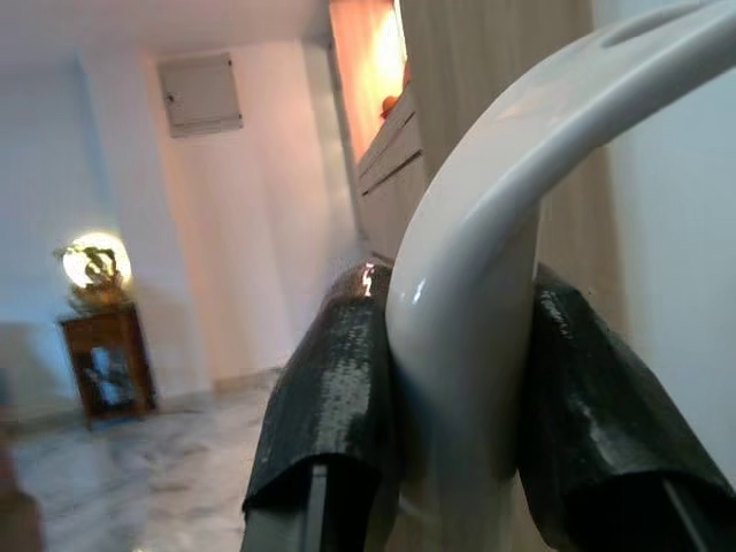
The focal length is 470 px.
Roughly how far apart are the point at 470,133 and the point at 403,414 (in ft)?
0.138

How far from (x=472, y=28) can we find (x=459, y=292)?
101.2 centimetres

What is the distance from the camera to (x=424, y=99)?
100.3 cm

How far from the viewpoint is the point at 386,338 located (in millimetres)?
66

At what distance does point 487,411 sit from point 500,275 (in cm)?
2.0

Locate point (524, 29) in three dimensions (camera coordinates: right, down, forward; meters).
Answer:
(0.304, -0.471, 0.911)

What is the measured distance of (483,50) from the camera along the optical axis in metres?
0.933

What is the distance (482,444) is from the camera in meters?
0.068

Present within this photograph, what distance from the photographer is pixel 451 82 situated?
0.975m

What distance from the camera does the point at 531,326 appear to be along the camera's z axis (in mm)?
66

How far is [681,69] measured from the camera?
0.064m

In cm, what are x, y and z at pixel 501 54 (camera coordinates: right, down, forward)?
(26.4, -42.9, 92.8)

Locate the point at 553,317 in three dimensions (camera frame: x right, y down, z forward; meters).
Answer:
(0.026, 0.007, 0.065)

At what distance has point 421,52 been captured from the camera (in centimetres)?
97.4

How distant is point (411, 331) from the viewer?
0.062 m

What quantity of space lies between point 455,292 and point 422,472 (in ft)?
0.104
